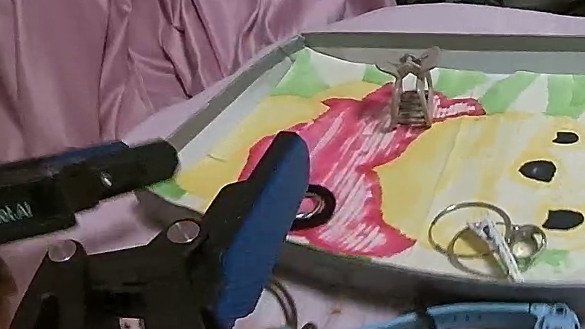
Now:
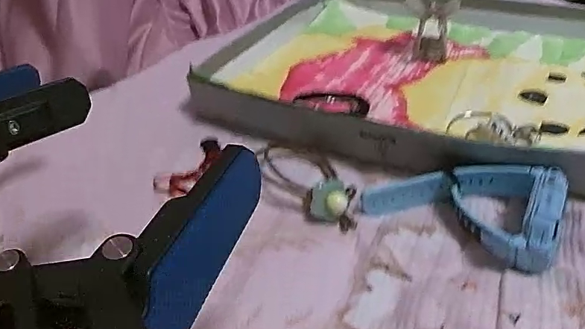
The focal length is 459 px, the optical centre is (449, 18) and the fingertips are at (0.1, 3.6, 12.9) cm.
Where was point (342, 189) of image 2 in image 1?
out of view
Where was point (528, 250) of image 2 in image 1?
out of view
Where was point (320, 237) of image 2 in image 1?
out of view
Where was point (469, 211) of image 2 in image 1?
out of view
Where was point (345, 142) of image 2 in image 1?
[301, 266]
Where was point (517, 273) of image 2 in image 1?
out of view
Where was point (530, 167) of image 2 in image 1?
[529, 304]
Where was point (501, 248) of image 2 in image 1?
out of view
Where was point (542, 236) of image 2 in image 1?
out of view
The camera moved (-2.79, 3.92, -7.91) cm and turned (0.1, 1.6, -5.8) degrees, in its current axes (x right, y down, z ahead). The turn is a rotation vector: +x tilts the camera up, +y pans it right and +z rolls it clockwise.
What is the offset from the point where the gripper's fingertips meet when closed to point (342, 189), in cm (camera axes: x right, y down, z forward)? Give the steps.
Same point in image 1: out of view, so can't triangulate
Depth ≈ 23.3 cm
Right of the camera ≈ -5.8 cm
Down from the camera ≈ 9.3 cm
From the fingertips = (right, down, depth) - fingertips = (-5.8, 9.3, 23.3) - (0.1, 3.6, 12.9) = (-5.9, 5.7, 10.4) cm
Would the fingertips close on that exact spot? no
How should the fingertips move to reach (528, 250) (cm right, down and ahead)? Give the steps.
Same point in image 1: out of view, so can't triangulate
Depth ≈ 19.3 cm
Right of the camera ≈ 3.7 cm
Down from the camera ≈ 10.8 cm
From the fingertips = (right, down, depth) - fingertips = (3.7, 10.8, 19.3) - (0.1, 3.6, 12.9) = (3.6, 7.2, 6.4) cm
Would the fingertips close on that exact spot? no
